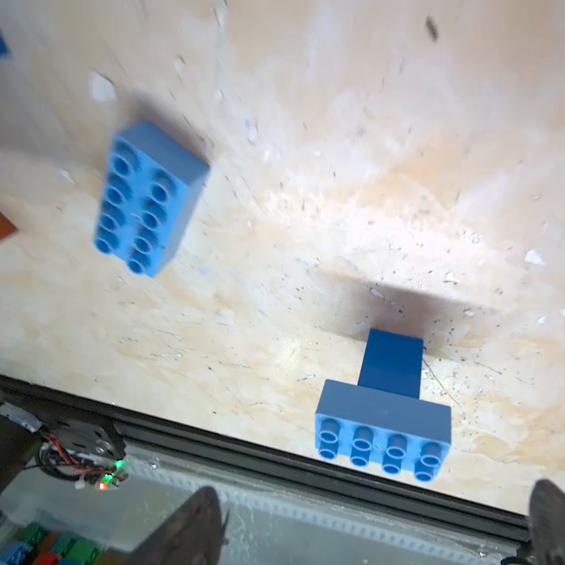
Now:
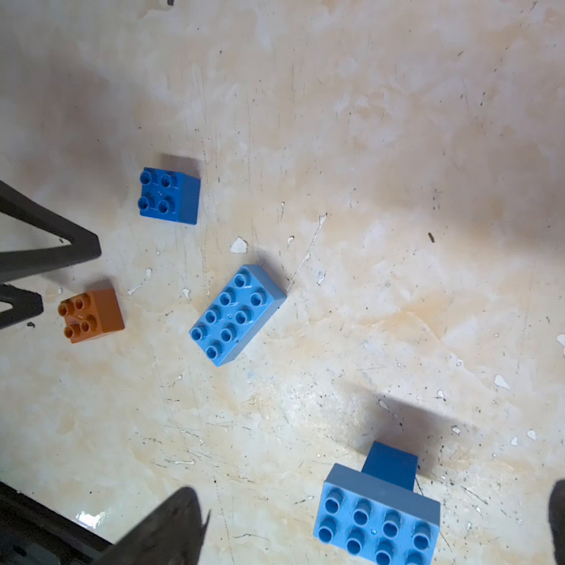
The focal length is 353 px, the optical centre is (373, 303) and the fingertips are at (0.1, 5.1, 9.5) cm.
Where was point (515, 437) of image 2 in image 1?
[544, 316]
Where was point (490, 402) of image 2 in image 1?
[516, 282]
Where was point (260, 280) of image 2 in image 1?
[154, 156]
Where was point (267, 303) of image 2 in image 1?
[180, 192]
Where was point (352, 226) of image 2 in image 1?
[279, 24]
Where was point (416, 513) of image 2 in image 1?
[424, 430]
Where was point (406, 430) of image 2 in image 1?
[407, 316]
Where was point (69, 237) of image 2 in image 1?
out of view
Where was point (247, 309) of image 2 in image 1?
[154, 205]
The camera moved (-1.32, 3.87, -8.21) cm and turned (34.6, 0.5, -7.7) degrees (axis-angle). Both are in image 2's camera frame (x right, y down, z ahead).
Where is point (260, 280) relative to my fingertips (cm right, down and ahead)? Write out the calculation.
In image 1: (154, 156)
Lens distortion: small
Without the rotation = (154, 156) rotated by (-34.6, -0.5, 7.7) degrees = (173, 351)
Disparity in x = 173 - 260 = -87 px
Pixels from centre = 173 - 373 = -200 px
Depth = (focal length * move right - pixels from centre * move ahead) / disparity = (353 * (-1.32) - (-200) * (-8.21)) / (-87) = (-465.96 - 1642) / (-87) = -2107.96 / (-87) = 24.2 cm
Right of the camera = (x - centre x) * depth / focal length = (260 - 373) * 24.2 / 353 = -7.7 cm
Down from the camera = (y - centre y) * depth / focal length = (280 - 303) * 24.2 / 353 = -1.6 cm
Offset = (right, down, depth) - fingertips = (-7.7, -1.6, 24.2) - (0.1, 5.1, 9.5) = (-7.8, -6.7, 14.7) cm
Between the fingers? no
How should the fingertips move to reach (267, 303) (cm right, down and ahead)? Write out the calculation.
In image 1: (180, 192)
Lens distortion: small
Without the rotation = (180, 192) rotated by (-34.6, -0.5, 7.7) degrees = (182, 386)
Disparity in x = 182 - 267 = -85 px
Pixels from centre = 182 - 373 = -191 px
Depth = (focal length * move right - pixels from centre * move ahead) / disparity = (353 * (-1.32) - (-191) * (-8.21)) / (-85) = (-465.96 - 1568.11) / (-85) = -2034.07 / (-85) = 23.9 cm
Right of the camera = (x - centre x) * depth / focal length = (267 - 373) * 23.9 / 353 = -7.2 cm
Down from the camera = (y - centre y) * depth / focal length = (303 - 303) * 23.9 / 353 = 0.0 cm
Offset = (right, down, depth) - fingertips = (-7.2, 0.0, 23.9) - (0.1, 5.1, 9.5) = (-7.3, -5.1, 14.4) cm
Between the fingers? no
